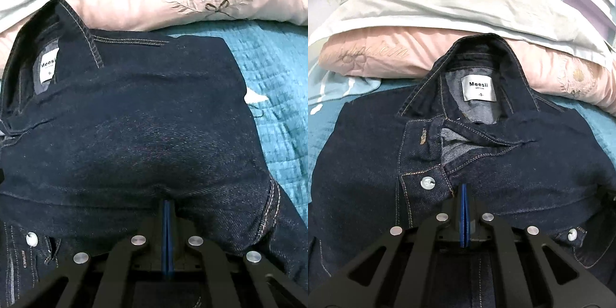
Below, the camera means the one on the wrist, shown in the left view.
1. Give me the range from the camera to point (114, 264). In m, please.
~0.061 m
2. Tell me the distance between the camera and point (247, 191). In m, please.
~0.106 m
3. In this picture, how far from the camera is point (169, 6) in m?
~0.183 m
4. What's the spatial distance between point (204, 59) and point (237, 131) in m?
~0.090 m
